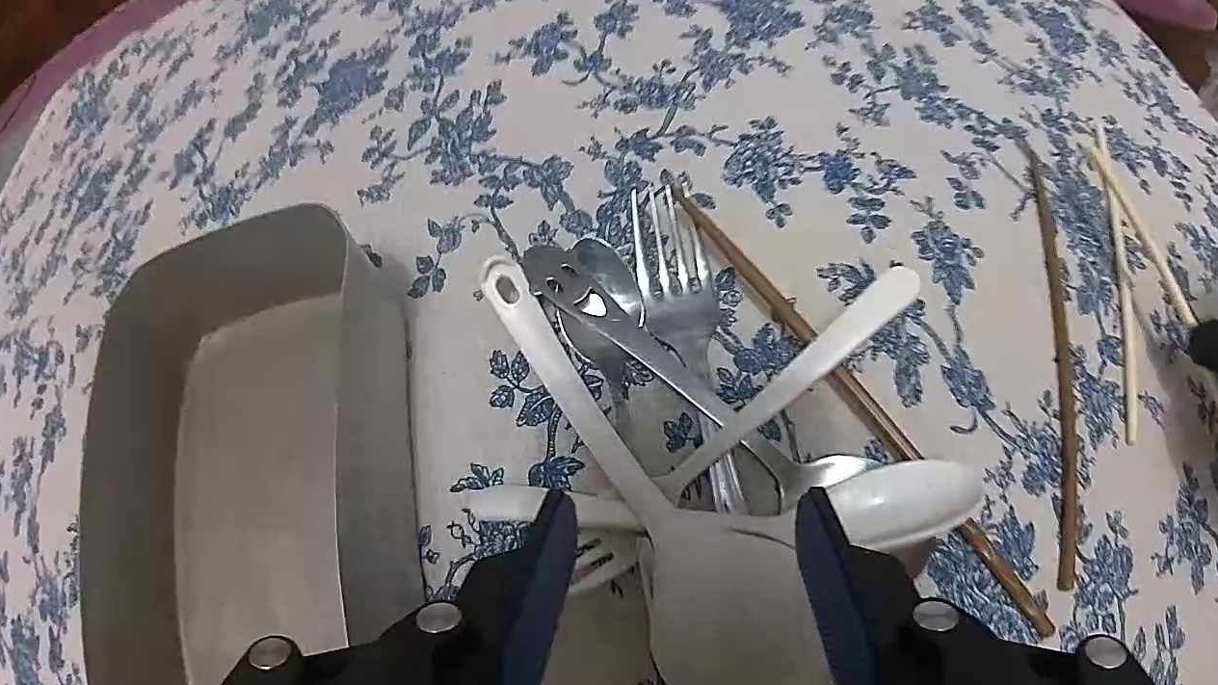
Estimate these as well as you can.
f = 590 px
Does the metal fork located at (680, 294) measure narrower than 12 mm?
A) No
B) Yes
A
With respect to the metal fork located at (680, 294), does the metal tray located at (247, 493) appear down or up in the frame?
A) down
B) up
A
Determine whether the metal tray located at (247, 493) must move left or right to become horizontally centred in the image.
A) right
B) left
A
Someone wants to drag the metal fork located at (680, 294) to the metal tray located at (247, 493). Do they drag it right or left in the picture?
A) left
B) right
A
